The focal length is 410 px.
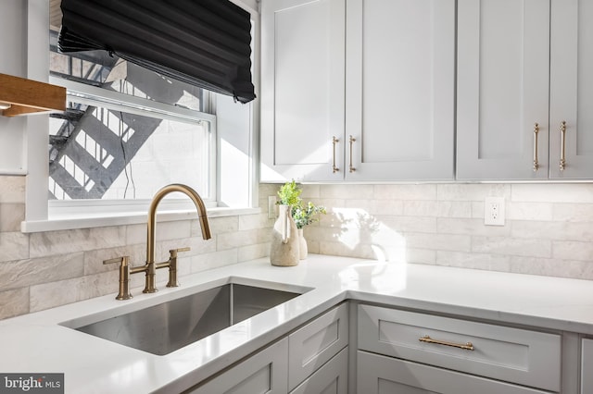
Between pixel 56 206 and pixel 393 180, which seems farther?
pixel 393 180

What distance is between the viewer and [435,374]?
1375 millimetres

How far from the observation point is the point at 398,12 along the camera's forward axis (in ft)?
5.73

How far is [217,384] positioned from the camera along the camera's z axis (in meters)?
0.94

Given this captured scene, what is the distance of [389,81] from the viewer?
5.78 feet

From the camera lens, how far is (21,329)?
1.08 m

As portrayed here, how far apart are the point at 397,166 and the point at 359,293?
22.8 inches

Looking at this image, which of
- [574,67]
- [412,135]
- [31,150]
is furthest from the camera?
[412,135]

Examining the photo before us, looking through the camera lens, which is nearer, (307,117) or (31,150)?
(31,150)

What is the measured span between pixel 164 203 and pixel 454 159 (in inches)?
49.8

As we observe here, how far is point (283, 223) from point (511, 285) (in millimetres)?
997

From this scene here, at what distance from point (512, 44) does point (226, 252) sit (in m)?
1.48

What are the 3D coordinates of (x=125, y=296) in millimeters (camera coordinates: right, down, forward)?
(-568, 331, 1358)

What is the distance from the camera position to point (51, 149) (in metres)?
1.46

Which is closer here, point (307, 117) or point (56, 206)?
point (56, 206)

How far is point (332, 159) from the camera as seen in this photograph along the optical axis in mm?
1890

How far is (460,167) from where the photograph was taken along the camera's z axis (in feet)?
5.30

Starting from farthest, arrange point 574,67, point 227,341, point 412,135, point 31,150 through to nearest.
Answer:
point 412,135 → point 574,67 → point 31,150 → point 227,341

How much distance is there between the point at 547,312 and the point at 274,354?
2.76ft

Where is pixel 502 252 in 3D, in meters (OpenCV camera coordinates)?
(0.94, 0.26, 1.86)

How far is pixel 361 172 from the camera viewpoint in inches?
71.5

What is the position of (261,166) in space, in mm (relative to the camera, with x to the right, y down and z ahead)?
(-179, -160, 2109)

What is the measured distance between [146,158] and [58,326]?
88 cm
